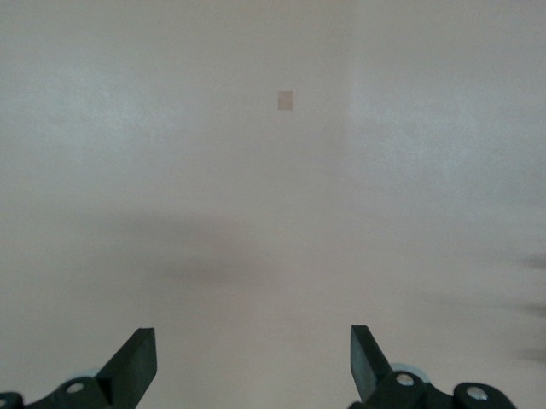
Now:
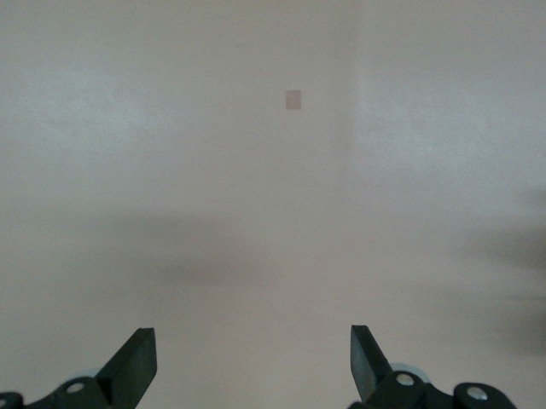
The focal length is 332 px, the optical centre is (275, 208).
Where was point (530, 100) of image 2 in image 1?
[523, 106]
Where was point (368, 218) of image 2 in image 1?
[357, 220]
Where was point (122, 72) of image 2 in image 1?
[119, 70]
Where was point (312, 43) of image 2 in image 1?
[305, 45]
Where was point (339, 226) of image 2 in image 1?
[329, 227]
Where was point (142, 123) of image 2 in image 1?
[136, 121]
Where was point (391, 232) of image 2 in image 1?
[380, 235]
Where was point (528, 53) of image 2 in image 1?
[522, 58]
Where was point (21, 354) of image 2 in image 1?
[13, 345]
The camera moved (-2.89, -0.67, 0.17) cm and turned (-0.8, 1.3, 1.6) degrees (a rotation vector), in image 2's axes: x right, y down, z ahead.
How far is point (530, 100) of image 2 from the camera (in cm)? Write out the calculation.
Same point in image 1: (523, 106)
Lens distortion: small
Without the rotation = (523, 106) rotated by (0.8, -1.3, -1.6) degrees = (510, 96)
Parallax in x = 510 - 530 = -20 px
Pixels from centre = 510 - 275 = 235 px
Depth = (focal length * move right - pixels from centre * move ahead) / parallax = (332 * (-2.89) - 235 * 0.17) / (-20) = (-959.48 - 39.95) / (-20) = -999.43 / (-20) = 50.0 cm
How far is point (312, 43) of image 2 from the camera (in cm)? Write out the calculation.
Same point in image 1: (305, 45)
Lens distortion: small
Without the rotation = (305, 45) rotated by (0.8, -1.3, -1.6) degrees = (293, 39)
Parallax in x = 293 - 312 = -19 px
Pixels from centre = 293 - 275 = 18 px
Depth = (focal length * move right - pixels from centre * move ahead) / parallax = (332 * (-2.89) - 18 * 0.17) / (-19) = (-959.48 - 3.06) / (-19) = -962.54 / (-19) = 50.7 cm
